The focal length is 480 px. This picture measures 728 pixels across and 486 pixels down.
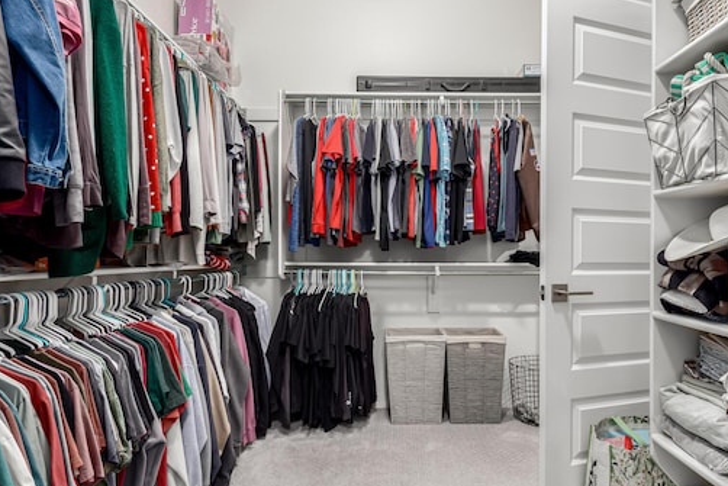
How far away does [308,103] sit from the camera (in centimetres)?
307

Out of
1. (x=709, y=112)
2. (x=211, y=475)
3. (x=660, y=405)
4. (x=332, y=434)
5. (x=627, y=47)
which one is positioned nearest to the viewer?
(x=709, y=112)

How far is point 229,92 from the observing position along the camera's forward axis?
3204 millimetres

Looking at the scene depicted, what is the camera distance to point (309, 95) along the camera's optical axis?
3002 millimetres

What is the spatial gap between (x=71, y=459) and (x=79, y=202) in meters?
0.62

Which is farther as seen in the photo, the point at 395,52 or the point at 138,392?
the point at 395,52

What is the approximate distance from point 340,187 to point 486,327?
53.0 inches

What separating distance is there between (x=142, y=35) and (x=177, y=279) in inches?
45.5

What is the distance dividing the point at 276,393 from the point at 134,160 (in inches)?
68.3

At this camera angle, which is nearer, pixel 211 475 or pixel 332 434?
pixel 211 475

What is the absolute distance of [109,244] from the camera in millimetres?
1468

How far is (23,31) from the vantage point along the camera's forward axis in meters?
1.03

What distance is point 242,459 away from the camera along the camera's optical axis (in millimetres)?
2438

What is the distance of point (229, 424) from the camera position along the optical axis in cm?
218

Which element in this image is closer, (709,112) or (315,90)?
(709,112)

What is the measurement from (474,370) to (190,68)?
2.18 meters

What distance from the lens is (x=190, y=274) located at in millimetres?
2770

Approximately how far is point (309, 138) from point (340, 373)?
4.57ft

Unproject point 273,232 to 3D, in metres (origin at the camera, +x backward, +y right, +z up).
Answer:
(-3.26, -0.60, 0.07)

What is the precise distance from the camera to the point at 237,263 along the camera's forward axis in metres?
3.13

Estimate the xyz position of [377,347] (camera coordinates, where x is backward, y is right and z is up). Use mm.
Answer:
(-3206, 98, -693)

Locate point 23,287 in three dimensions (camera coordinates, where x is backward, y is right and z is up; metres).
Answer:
(-1.70, -1.15, -0.15)

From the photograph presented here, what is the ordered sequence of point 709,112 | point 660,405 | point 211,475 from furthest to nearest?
point 211,475 → point 660,405 → point 709,112
